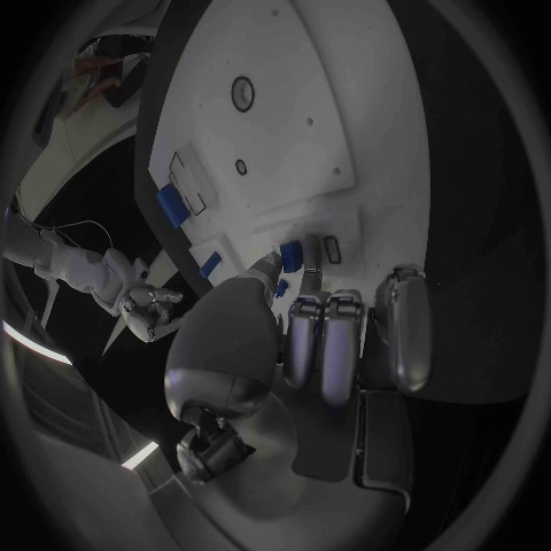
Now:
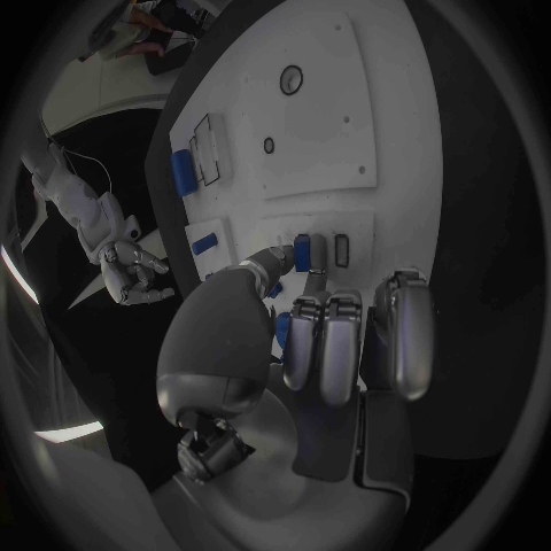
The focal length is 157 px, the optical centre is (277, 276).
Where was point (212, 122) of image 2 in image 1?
[183, 157]
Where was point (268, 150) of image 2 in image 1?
[241, 172]
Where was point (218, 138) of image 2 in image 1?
[193, 169]
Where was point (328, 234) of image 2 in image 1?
[318, 236]
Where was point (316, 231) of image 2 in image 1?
[305, 234]
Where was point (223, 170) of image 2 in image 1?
[206, 199]
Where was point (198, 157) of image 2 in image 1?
[181, 190]
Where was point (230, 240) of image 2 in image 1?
[231, 254]
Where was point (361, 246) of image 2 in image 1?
[350, 243]
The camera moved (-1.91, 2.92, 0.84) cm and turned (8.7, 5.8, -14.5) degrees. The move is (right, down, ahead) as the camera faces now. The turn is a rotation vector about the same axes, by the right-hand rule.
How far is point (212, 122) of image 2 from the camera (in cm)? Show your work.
In image 1: (183, 157)
Lens distortion: too large to triangulate
Depth by eye ≈ 13.6 cm
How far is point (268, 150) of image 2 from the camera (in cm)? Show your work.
In image 1: (241, 172)
Lens distortion: too large to triangulate
Depth by eye ≈ 12.5 cm
